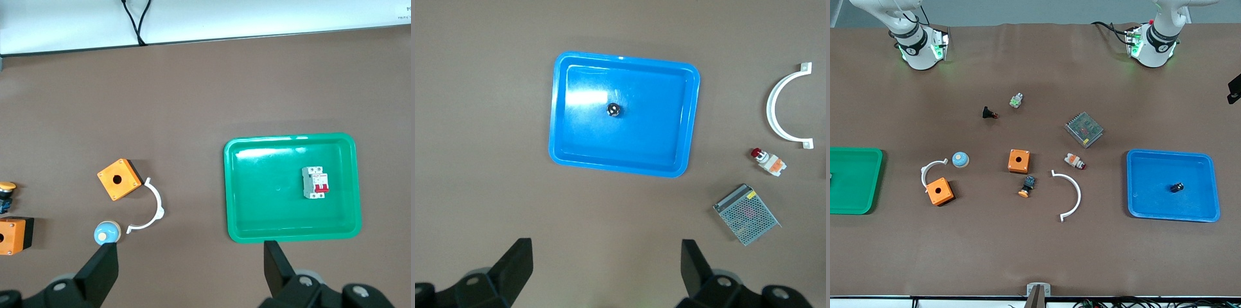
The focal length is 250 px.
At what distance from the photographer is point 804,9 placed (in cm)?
56.8

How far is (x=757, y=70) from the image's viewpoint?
590 mm

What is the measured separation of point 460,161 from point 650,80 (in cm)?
52.3

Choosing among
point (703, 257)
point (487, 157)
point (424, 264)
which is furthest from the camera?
point (424, 264)

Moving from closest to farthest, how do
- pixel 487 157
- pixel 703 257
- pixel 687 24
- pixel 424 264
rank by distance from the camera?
pixel 703 257 < pixel 687 24 < pixel 487 157 < pixel 424 264

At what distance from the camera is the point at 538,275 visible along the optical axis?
2.263 feet

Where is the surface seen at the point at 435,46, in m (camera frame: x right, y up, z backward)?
(-0.444, 0.258, -0.612)

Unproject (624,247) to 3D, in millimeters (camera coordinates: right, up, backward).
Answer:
(11, -248, -667)

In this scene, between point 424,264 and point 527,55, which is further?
point 424,264

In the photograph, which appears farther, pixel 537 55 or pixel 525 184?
pixel 525 184

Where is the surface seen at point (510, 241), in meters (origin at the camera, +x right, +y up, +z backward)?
(-0.297, -0.236, -0.678)

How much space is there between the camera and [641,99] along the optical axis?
0.610 metres

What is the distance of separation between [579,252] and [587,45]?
52.5 cm

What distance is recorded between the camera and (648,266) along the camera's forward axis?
67.3 centimetres

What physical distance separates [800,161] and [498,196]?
0.771 m

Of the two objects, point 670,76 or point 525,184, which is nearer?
point 670,76

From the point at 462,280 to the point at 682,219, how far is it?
0.602 meters

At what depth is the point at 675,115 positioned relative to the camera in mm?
612

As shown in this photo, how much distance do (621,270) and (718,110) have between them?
48.6 centimetres

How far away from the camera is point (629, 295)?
68.7 cm

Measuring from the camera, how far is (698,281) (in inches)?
4.51

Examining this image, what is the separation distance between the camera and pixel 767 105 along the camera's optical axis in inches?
23.18

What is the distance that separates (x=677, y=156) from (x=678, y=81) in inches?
7.03
